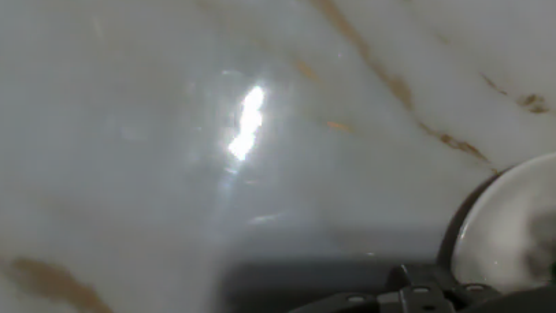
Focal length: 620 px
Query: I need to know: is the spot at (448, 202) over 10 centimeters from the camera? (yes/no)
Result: yes
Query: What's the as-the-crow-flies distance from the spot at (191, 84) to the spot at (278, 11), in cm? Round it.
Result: Best guess: 4 centimeters.
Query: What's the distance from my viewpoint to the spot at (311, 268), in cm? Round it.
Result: Looks like 23 centimeters.
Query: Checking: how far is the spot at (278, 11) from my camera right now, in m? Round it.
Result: The depth is 0.23 meters.
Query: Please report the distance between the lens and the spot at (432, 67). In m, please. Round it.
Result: The camera is 0.23 meters from the spot at (432, 67).
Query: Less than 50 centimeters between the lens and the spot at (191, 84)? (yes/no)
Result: yes
